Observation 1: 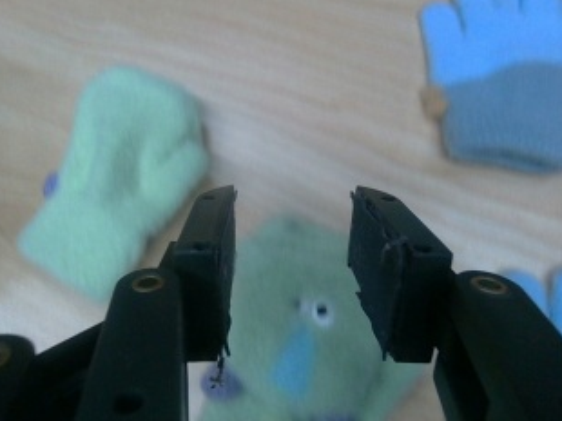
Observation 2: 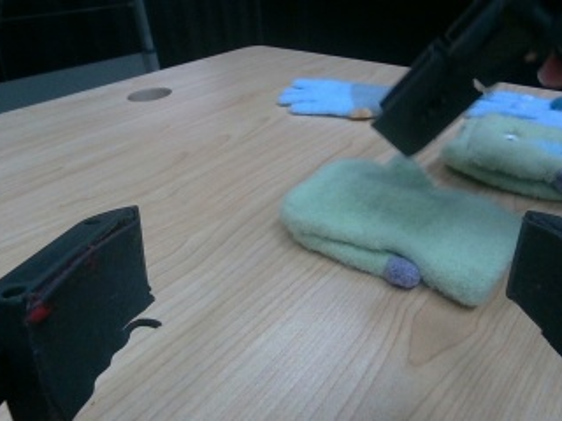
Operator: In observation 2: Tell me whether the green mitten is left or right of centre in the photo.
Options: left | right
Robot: right
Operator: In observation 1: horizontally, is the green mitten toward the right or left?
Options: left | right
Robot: left
